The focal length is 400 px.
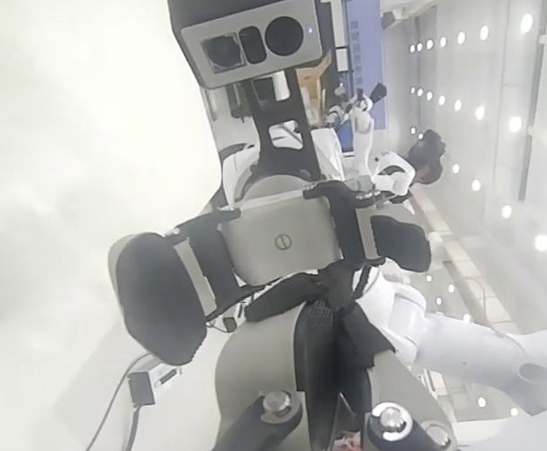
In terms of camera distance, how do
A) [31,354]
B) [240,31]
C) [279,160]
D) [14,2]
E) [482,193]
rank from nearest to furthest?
[240,31], [279,160], [31,354], [14,2], [482,193]

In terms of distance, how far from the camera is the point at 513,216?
5530mm

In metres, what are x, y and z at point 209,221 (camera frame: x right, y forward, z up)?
(-0.029, 0.214, -0.002)

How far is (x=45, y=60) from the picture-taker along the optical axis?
0.43 metres

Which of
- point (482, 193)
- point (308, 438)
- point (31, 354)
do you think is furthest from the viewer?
point (482, 193)

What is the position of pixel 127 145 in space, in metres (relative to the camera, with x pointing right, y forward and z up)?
(-0.159, 0.536, 0.081)

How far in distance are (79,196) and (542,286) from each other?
6010mm

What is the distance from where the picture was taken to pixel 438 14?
7.05 metres

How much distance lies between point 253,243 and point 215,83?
77mm

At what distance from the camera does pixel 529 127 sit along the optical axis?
530.3cm

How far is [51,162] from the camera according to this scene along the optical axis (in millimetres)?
404

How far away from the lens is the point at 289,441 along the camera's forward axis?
0.08m

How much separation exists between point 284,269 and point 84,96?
34.6 centimetres

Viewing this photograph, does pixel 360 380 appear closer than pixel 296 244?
Yes

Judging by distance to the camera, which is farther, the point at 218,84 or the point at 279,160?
the point at 279,160

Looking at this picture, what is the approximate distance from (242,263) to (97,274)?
0.26 metres

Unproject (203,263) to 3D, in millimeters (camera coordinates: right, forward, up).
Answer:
(-32, 207, -21)

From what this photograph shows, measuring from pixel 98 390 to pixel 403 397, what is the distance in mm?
1473

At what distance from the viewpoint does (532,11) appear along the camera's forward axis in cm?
527.1

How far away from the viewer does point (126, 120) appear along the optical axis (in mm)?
545

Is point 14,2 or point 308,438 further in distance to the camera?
point 14,2

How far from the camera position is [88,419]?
49.89 inches

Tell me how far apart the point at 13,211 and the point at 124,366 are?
1.30 m
